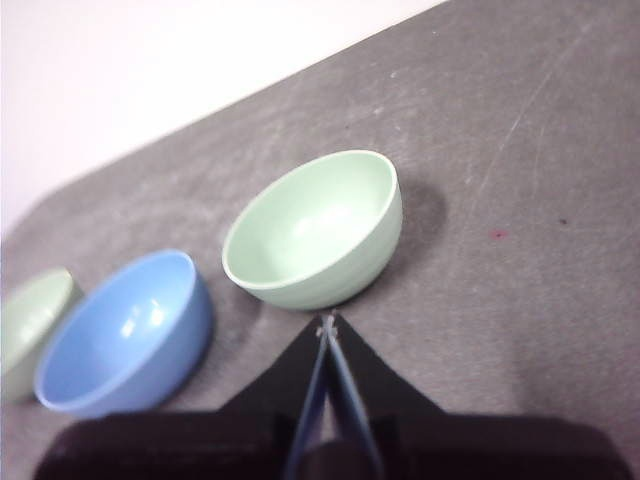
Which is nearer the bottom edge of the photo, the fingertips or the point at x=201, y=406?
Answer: The point at x=201, y=406
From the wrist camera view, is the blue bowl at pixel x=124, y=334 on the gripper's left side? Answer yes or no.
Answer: Yes
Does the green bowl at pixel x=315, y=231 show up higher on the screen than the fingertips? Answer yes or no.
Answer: Yes
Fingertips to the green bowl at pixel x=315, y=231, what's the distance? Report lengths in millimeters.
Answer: 246 mm
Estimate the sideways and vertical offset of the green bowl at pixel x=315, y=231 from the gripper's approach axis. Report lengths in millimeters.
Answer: 10 mm left and 59 mm down
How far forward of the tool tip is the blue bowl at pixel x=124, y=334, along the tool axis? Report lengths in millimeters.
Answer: 217 mm
